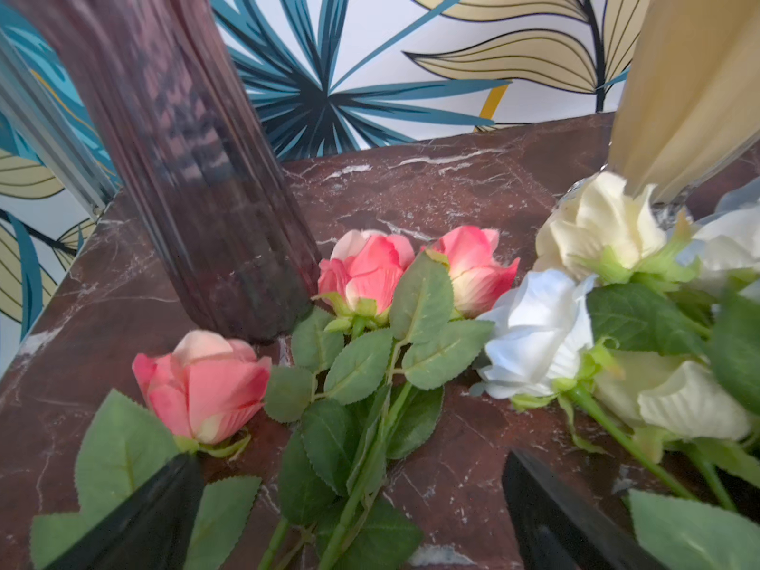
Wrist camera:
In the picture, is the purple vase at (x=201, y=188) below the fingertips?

No.

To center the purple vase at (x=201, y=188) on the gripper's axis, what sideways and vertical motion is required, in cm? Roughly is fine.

The in-plane displacement from the gripper axis to the purple vase at (x=201, y=188) amounts to 7 centimeters to the left and 6 centimeters up.

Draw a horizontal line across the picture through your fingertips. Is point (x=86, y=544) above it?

No.

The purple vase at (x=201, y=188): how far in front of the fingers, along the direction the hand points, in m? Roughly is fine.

The forward distance from the fingertips along the tool axis to the purple vase at (x=201, y=188) is 0.09 meters.

